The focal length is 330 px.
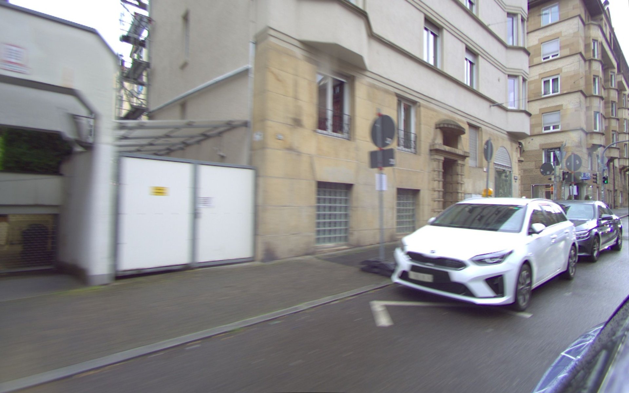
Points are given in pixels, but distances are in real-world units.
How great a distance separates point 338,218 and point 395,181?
8.33 ft

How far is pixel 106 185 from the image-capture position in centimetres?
526

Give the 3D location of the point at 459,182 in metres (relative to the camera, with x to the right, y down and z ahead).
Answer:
(5.78, -0.36, 12.58)

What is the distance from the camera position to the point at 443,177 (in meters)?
13.0

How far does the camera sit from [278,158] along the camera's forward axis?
7272mm

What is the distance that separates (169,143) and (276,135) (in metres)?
4.17

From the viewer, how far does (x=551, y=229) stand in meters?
5.22

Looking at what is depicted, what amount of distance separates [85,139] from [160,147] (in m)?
5.94

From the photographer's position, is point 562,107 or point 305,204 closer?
point 305,204

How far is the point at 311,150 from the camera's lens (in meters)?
7.88

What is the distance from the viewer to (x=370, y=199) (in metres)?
9.36

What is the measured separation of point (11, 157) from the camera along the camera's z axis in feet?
42.3

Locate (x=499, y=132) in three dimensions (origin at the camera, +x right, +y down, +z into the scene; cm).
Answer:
(914, -280, 1570)

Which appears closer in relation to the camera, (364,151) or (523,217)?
(523,217)

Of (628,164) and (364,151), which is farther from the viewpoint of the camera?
(628,164)

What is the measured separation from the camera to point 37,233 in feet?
42.9

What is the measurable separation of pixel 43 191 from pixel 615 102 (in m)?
50.5

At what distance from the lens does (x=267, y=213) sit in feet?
23.2

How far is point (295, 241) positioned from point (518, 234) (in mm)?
4454

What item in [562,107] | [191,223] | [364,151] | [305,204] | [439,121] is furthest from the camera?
[562,107]

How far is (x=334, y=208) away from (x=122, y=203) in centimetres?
505

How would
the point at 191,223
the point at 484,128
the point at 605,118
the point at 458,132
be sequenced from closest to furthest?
1. the point at 191,223
2. the point at 458,132
3. the point at 484,128
4. the point at 605,118

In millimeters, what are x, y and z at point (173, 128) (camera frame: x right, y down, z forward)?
(-3237, -1452, 7676)
